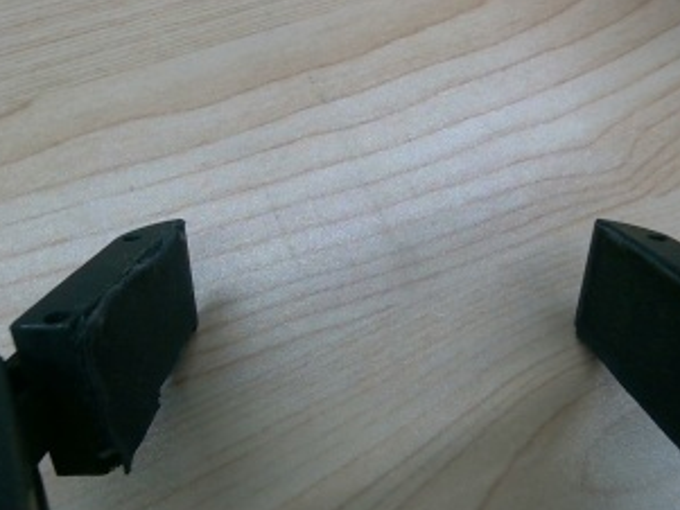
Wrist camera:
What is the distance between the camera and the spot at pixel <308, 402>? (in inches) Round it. Its depth is about 4 inches.
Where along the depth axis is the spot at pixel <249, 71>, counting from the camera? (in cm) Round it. The camera is 13 centimetres from the spot at pixel <249, 71>.
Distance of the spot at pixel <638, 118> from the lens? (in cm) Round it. Approximately 12 centimetres.
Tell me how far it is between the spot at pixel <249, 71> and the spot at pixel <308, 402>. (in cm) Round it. Estimated: 9 centimetres.
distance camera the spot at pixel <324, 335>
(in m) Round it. That's 0.10 metres.
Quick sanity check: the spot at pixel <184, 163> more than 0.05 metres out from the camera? yes
